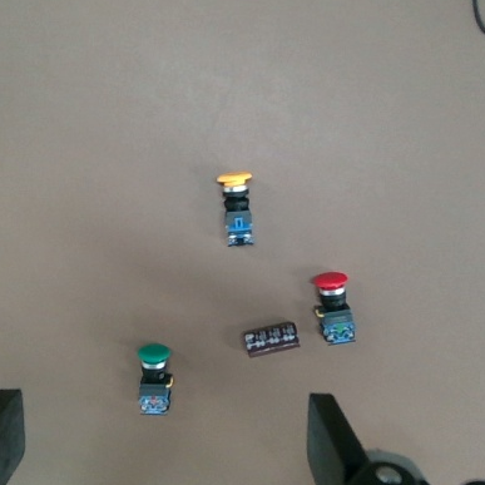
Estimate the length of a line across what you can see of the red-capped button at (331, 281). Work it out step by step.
Actual size ~ 3.6 cm
Edge pixels: (313, 281), (346, 281)
Size in pixels = 346 - 313 = 33 px
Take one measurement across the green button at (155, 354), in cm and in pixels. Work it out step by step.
Actual size ~ 3.7 cm
Edge pixels: (138, 354), (169, 354)
Size in pixels = 169 - 138 = 31 px
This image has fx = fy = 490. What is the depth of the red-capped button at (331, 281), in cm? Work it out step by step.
Distance from the camera = focal length * actual size / size in pixels = 490 * 3.6 / 33 = 53.5 cm
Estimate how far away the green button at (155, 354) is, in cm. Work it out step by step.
Distance from the camera = focal length * actual size / size in pixels = 490 * 3.7 / 31 = 58.5 cm
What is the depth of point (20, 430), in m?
0.16
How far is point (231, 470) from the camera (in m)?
0.61
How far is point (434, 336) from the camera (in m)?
0.57
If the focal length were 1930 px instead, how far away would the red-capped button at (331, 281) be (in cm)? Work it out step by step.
Distance from the camera = focal length * actual size / size in pixels = 1930 * 3.6 / 33 = 210.5 cm
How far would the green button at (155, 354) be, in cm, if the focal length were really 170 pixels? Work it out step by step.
Distance from the camera = focal length * actual size / size in pixels = 170 * 3.7 / 31 = 20.3 cm
